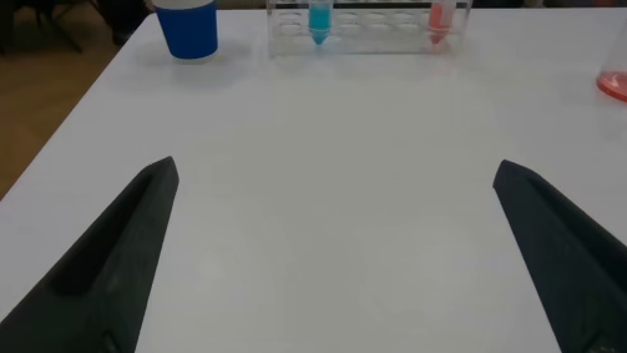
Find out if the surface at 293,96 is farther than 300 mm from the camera Yes.
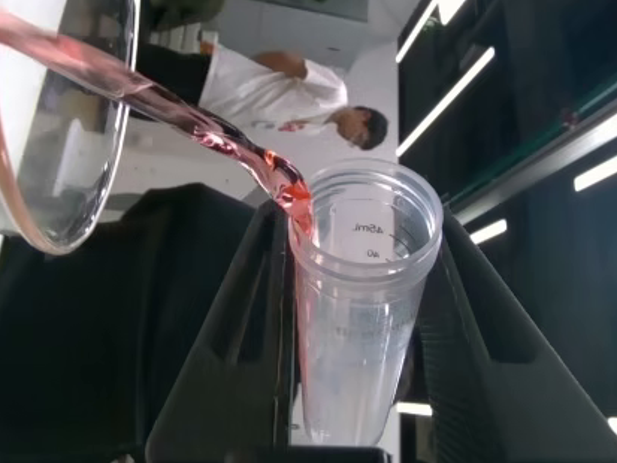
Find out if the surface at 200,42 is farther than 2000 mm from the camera Yes.
